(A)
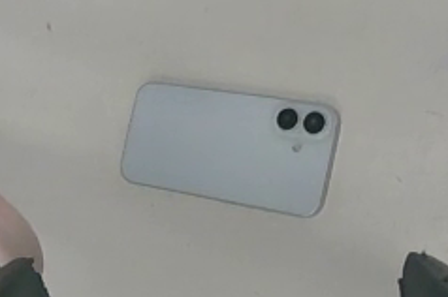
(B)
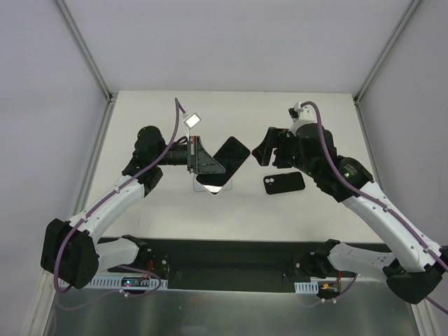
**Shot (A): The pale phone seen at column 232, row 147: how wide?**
71 mm

